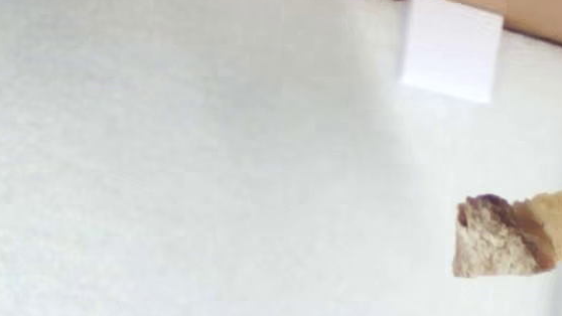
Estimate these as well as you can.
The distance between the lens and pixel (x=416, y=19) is 54cm.
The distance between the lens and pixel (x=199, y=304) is 50cm.
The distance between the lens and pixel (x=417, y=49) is 54cm.
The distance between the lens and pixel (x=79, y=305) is 48cm.
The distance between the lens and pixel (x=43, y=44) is 48cm.
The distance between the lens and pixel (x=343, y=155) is 53cm.
